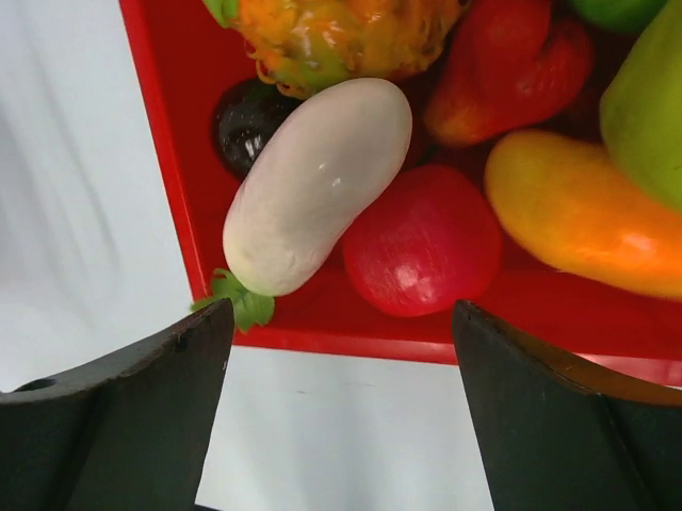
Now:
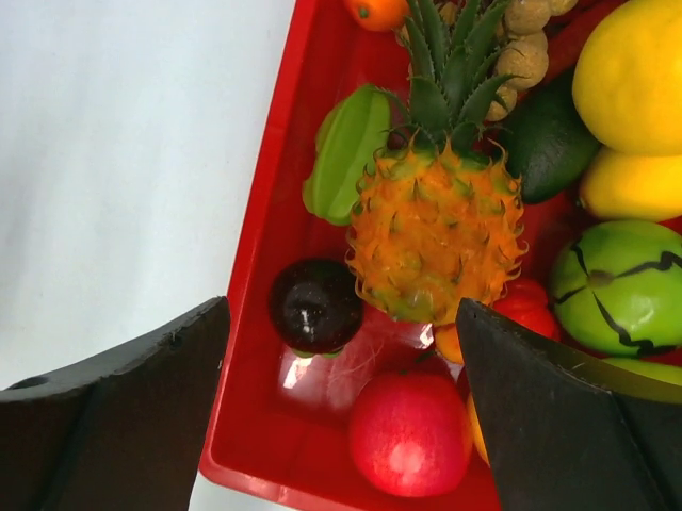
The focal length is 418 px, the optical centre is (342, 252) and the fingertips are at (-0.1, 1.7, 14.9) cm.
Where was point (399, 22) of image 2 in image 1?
out of view
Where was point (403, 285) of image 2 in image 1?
[286, 40]
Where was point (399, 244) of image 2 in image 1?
out of view
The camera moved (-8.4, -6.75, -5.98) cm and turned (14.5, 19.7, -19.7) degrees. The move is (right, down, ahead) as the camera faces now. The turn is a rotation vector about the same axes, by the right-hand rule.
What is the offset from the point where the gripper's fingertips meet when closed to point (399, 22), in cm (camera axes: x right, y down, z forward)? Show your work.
Match in image 1: out of view, so can't triangulate
Estimated depth ≈ 27.9 cm
Right of the camera ≈ 3.9 cm
Down from the camera ≈ -15.5 cm
From the fingertips = (right, down, depth) − fingertips = (3.9, -15.5, 27.9) − (-0.1, 1.7, 14.9) = (4.0, -17.2, 13.0) cm
If I closed now, would that point be between the fingertips? no
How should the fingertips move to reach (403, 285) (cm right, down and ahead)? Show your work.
Match in image 1: (286, 40)
Lens distortion: small
With the camera's turn undone = (286, 40) rotated by (-14.5, -19.7, 19.7) degrees = (202, 118)
Parallax in x = 202 − 403 = -201 px
Pixels from centre = 202 − 342 = -140 px
Depth = (focal length × move right − pixels from centre × move ahead) ÷ parallax = (418 × (-8.4) − (-140) × (-5.98)) ÷ (-201) = (-3511.2 − 837.2) ÷ (-201) = -4348.4 ÷ (-201) = 21.6 cm
Right of the camera = (x − centre x) × depth ÷ focal length = (403 − 342) × 21.6 ÷ 418 = 3.2 cm
Down from the camera = (y − centre y) × depth ÷ focal length = (285 − 252) × 21.6 ÷ 418 = 1.7 cm
From the fingertips = (right, down, depth) − fingertips = (3.2, 1.7, 21.6) − (-0.1, 1.7, 14.9) = (3.3, 0.0, 6.7) cm
If I closed now, would that point be between the fingertips? no
